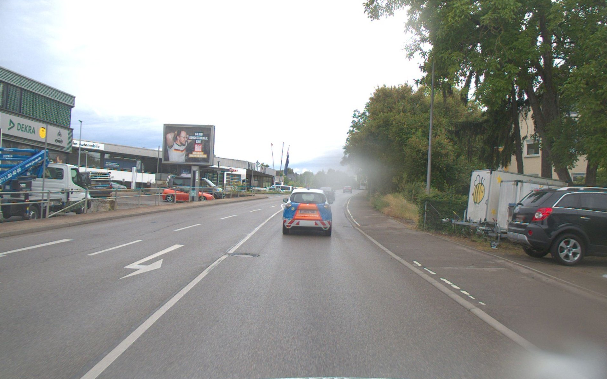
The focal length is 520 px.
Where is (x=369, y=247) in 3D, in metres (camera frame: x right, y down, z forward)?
(1.80, 1.50, 13.99)

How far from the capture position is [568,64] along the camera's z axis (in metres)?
21.0

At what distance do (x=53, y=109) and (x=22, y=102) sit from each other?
4.12m

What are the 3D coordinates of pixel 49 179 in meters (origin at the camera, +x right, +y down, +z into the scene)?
(-10.13, -0.39, 20.67)

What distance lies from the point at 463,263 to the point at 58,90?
93.0 ft

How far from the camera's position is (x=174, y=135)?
125ft

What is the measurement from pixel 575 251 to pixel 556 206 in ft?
3.71

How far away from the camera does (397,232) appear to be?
19.0 m

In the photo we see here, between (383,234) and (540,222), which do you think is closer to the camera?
(540,222)

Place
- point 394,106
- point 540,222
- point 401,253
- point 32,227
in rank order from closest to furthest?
point 540,222
point 401,253
point 32,227
point 394,106

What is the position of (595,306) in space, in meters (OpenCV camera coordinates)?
(4.03, 1.54, 7.08)

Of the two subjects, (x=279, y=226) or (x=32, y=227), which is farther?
(x=279, y=226)

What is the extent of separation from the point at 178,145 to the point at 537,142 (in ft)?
81.7

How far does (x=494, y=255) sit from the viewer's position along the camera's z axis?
12228 mm

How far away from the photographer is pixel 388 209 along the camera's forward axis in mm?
30684

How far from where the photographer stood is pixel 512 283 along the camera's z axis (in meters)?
8.78

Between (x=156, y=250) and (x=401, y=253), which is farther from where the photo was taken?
(x=401, y=253)

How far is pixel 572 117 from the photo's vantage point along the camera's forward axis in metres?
20.7

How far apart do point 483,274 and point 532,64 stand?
1436 cm

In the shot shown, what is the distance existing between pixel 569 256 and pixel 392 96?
1375 inches

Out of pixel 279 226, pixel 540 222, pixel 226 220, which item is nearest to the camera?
pixel 540 222

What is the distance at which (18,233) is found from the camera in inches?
545

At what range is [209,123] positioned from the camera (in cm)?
3792
